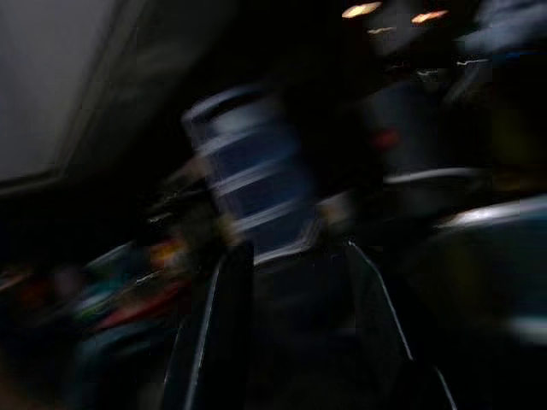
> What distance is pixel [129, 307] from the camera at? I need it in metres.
Depth: 0.854 m.
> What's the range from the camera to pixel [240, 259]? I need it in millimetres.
Estimated at 92 mm.
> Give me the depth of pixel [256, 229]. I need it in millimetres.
That's 826 mm.
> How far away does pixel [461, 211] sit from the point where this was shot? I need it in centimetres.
58.3 cm.
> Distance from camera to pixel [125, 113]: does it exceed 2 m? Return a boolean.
false
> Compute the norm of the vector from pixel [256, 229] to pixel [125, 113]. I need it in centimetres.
About 55.3 cm, straight-line.
